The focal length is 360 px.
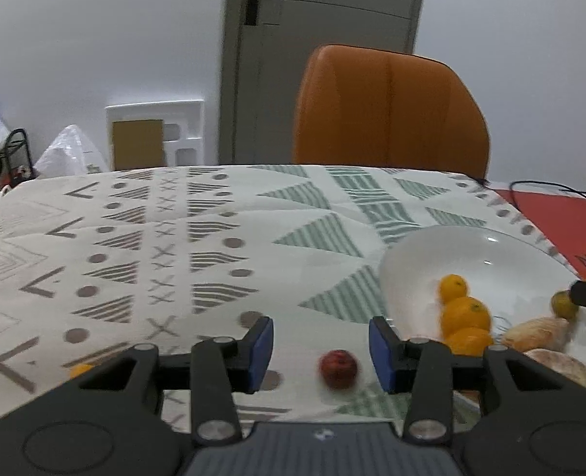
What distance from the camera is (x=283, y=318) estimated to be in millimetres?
249

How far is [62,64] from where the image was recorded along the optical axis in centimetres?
125.4

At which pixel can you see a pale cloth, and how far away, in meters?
(157, 255), 0.298 meters

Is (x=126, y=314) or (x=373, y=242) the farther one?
(x=373, y=242)

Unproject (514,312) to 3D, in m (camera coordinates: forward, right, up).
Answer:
(0.263, 0.189, -0.065)

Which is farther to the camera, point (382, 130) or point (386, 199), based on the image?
point (382, 130)

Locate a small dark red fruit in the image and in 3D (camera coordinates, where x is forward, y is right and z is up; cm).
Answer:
(338, 369), at (20.2, 2.6, -7.8)

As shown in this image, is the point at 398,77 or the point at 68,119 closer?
the point at 398,77

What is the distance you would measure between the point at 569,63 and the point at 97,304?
1.156 m

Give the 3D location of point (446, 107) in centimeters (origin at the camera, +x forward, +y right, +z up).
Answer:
(73.5, 34.8, 30.3)

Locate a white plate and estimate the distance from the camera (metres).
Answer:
(496, 255), 0.297 metres

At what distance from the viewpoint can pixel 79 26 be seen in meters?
1.181

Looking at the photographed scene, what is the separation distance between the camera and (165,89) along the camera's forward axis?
144.4 centimetres

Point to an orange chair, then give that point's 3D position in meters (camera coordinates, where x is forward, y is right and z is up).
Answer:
(389,110), at (0.735, 0.208, 0.281)

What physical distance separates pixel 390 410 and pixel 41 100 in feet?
6.056

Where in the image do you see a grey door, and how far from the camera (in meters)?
(326, 13), 1.372 meters

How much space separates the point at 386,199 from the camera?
41.0cm

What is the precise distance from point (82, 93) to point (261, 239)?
1.548 m

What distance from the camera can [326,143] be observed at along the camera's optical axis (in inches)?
25.32

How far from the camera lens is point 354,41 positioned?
1464 mm

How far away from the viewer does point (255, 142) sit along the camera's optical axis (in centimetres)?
166.5

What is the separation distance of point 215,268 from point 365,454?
24.5 centimetres
